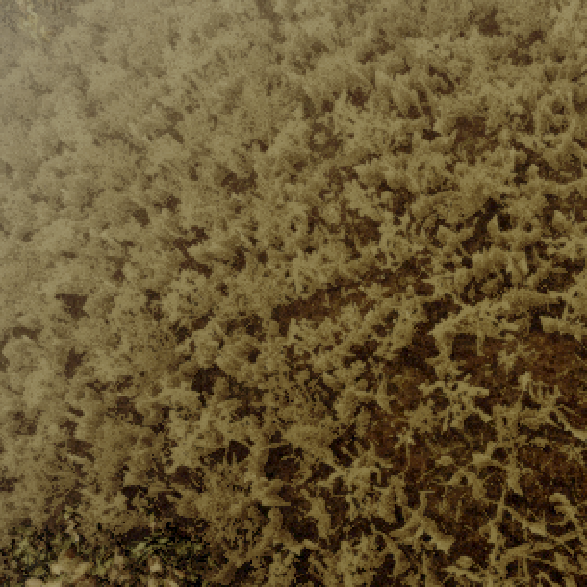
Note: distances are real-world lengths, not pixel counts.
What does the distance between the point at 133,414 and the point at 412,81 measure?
4.74 metres

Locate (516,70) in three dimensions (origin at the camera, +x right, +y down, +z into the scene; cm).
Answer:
(226, -227, 602)

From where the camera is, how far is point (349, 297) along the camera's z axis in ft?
20.5

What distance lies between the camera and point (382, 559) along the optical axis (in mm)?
5301

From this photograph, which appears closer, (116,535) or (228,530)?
(228,530)

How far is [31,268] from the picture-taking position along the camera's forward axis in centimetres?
781

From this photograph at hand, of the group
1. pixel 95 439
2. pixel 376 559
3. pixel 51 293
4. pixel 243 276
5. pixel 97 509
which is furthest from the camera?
pixel 51 293

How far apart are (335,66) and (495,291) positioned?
3.27 meters

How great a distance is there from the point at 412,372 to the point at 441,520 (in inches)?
49.4

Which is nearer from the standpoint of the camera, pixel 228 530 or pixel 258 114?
pixel 228 530

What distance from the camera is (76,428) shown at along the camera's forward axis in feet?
22.0

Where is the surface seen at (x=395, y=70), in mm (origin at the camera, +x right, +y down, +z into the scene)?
(1179, -2590, 6886)

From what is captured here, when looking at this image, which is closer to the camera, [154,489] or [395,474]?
[395,474]

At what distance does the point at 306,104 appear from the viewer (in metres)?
7.28

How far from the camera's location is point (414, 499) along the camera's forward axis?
17.8 ft

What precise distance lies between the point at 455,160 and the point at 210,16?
420 cm

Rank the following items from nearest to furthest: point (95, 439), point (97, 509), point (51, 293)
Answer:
point (97, 509) < point (95, 439) < point (51, 293)

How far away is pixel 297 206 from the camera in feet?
20.6

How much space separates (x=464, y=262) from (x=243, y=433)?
271 centimetres

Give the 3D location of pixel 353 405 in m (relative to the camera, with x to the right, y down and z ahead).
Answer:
(0.56, 1.01, 5.81)

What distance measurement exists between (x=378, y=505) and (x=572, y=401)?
6.12ft

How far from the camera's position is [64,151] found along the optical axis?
8.17 metres

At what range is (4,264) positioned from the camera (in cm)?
781
